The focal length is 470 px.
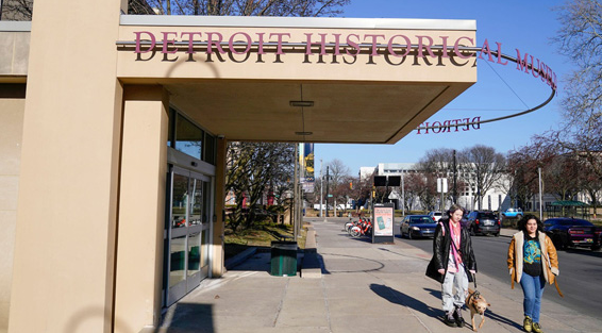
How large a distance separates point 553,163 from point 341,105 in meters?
35.8

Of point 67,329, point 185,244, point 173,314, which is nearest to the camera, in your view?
point 67,329

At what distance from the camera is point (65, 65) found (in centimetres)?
634

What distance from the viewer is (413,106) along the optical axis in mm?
8226

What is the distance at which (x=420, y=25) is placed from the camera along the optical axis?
6.65 meters

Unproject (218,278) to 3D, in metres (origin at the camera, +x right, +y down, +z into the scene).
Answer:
(-1.95, 2.64, 11.20)

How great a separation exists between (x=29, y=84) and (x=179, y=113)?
2.63 meters

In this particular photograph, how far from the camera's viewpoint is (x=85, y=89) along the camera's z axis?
20.8 ft

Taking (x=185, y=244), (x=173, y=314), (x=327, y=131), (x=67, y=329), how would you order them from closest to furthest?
1. (x=67, y=329)
2. (x=173, y=314)
3. (x=185, y=244)
4. (x=327, y=131)

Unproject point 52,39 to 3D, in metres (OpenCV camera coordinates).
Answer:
(-3.32, -1.69, 6.38)

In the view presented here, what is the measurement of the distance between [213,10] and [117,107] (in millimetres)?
9892

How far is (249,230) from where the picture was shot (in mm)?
26627

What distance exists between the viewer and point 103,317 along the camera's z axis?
6101 mm

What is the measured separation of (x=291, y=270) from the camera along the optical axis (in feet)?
37.7

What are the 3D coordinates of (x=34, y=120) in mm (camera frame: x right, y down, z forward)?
(-3494, -601, 6270)

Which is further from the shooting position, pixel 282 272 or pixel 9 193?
pixel 282 272

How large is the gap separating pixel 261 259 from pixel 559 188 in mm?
43539

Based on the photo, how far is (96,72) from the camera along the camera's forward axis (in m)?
6.39

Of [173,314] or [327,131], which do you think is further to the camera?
[327,131]

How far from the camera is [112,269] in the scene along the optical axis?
20.9 feet

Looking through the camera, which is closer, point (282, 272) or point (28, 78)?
point (28, 78)

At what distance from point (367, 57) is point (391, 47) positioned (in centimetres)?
37

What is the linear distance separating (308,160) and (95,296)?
2821 centimetres
